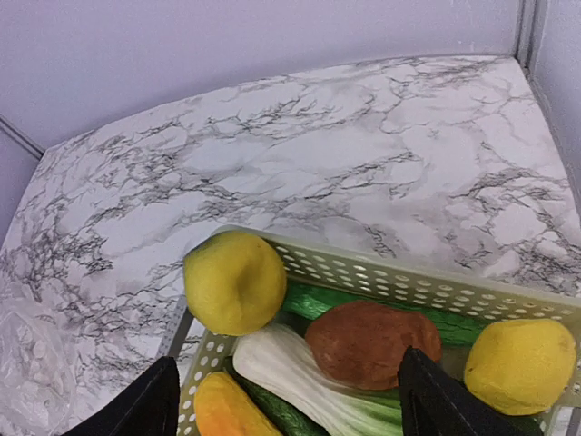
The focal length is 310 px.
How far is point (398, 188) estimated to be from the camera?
297 millimetres

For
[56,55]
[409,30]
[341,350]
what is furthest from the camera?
[56,55]

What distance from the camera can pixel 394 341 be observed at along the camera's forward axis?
0.523 ft

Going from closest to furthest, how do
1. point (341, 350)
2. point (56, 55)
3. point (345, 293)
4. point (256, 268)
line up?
point (341, 350) → point (256, 268) → point (345, 293) → point (56, 55)

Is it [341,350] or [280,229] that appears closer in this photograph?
[341,350]

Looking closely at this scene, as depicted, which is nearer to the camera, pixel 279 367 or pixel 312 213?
pixel 279 367

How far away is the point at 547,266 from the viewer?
0.208 metres

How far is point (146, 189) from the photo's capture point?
436 millimetres

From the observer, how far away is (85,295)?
38.3 cm

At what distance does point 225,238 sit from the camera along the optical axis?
0.206 meters

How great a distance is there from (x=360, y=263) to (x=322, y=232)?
0.108 metres

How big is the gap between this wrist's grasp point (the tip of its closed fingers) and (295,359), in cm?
12.0

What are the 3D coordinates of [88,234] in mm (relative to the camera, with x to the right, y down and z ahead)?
(-318, 31, 444)

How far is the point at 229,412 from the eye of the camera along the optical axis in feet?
0.685

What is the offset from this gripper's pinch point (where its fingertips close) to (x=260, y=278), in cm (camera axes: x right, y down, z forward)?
(-1.6, -1.1, 10.8)

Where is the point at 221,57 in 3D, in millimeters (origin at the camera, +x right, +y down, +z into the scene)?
(-100, -255, 456)

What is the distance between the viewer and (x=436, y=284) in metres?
0.179

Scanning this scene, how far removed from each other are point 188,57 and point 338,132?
0.974 ft

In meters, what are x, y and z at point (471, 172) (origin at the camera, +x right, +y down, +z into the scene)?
(0.191, -0.044, 0.276)

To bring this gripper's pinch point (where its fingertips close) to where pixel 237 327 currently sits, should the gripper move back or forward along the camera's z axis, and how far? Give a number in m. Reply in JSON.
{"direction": "forward", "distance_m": 0.098}

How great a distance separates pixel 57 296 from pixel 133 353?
0.719 ft

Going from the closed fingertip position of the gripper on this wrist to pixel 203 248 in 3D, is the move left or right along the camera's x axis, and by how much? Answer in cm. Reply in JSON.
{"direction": "left", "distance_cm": 5.4}

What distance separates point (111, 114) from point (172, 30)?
0.961 feet

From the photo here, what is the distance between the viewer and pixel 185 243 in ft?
1.178

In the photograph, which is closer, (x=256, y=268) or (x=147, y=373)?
(x=147, y=373)

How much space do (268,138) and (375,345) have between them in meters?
0.296

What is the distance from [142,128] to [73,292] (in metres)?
0.313
